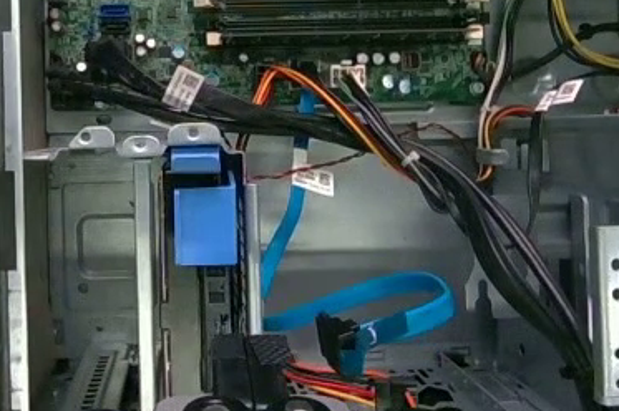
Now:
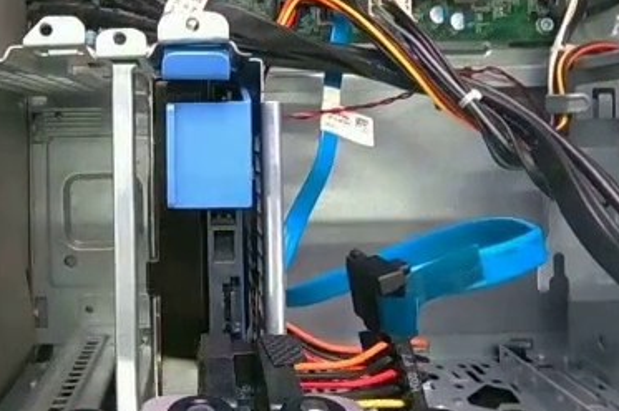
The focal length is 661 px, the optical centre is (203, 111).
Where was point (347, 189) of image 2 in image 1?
[314, 225]
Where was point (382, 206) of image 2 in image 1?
[345, 238]
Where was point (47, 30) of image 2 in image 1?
[86, 137]
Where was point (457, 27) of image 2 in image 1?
[404, 91]
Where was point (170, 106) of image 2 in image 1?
[176, 191]
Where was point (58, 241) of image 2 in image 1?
[73, 271]
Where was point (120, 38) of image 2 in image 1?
[140, 144]
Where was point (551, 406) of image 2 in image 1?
[478, 403]
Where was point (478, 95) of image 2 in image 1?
[416, 156]
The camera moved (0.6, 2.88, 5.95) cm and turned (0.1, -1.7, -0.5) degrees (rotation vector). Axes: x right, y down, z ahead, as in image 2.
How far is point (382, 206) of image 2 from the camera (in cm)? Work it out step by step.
Match in image 1: (345, 238)
Lens distortion: small
Without the rotation = (345, 238) rotated by (-0.1, 1.7, 0.5) degrees = (365, 241)
Parallax in y = 241 − 206 = 35 px
Pixels from centre = 241 − 111 = 130 px
Depth = (focal length × move down − pixels from centre × move ahead) / parallax = (661 × 2.88 − 130 × 5.95) / 35 = (1903.68 − 773.5) / 35 = 1130.18 / 35 = 32.3 cm
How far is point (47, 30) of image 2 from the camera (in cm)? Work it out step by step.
Match in image 1: (86, 137)
Lens distortion: small
Without the rotation = (86, 137) rotated by (-0.1, 1.7, 0.5) degrees = (106, 137)
Parallax in y = 137 − 30 = 107 px
Pixels from centre = 137 − 111 = 26 px
Depth = (focal length × move down − pixels from centre × move ahead) / parallax = (661 × 2.88 − 26 × 5.95) / 107 = (1903.68 − 154.7) / 107 = 1748.98 / 107 = 16.3 cm
